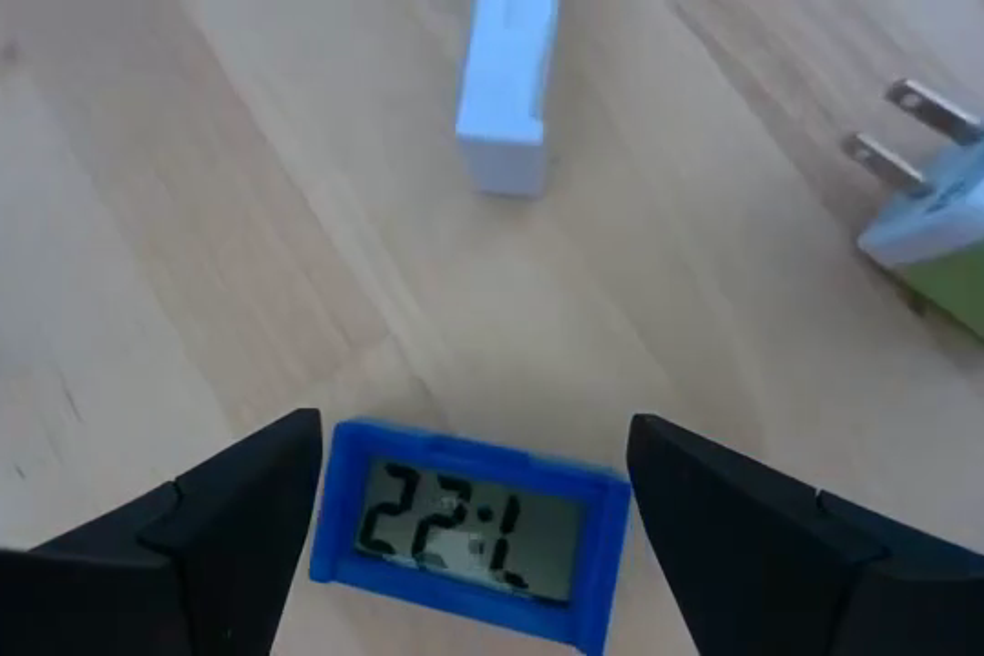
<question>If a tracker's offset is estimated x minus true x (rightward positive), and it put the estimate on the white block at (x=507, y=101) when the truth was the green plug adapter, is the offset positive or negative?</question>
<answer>negative</answer>
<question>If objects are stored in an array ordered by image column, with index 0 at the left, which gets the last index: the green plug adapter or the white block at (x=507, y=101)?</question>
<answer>the green plug adapter</answer>
